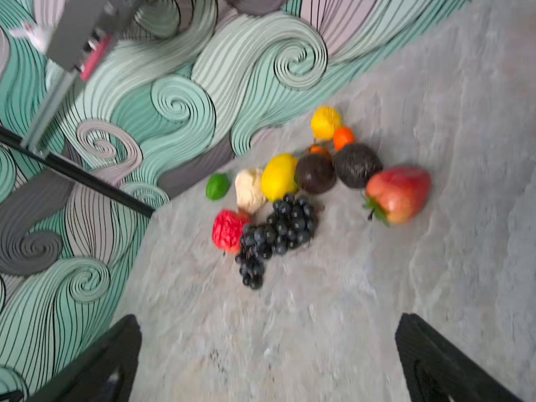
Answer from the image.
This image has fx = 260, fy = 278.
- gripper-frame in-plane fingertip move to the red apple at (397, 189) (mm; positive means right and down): (142, 45)
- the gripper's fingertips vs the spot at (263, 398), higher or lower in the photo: higher
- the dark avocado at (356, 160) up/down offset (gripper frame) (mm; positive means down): 40
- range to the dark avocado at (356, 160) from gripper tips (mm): 280
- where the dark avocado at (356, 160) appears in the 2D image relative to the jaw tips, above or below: above
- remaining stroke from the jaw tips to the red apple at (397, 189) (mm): 187
